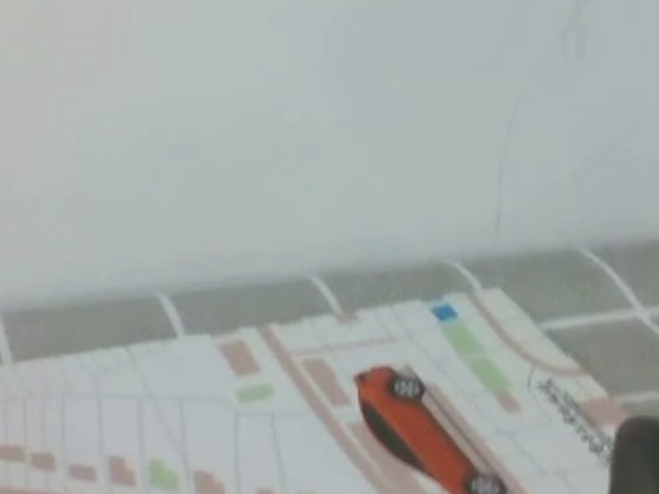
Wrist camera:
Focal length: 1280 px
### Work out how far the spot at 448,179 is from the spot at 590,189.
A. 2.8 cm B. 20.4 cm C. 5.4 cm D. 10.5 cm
C

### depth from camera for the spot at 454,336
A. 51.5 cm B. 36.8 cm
B

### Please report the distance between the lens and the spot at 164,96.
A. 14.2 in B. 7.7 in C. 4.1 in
A

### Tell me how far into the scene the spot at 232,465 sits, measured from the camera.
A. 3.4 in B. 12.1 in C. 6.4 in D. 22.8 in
B

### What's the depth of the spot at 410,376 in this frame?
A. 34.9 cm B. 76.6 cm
A

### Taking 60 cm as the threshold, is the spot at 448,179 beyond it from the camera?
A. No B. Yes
A

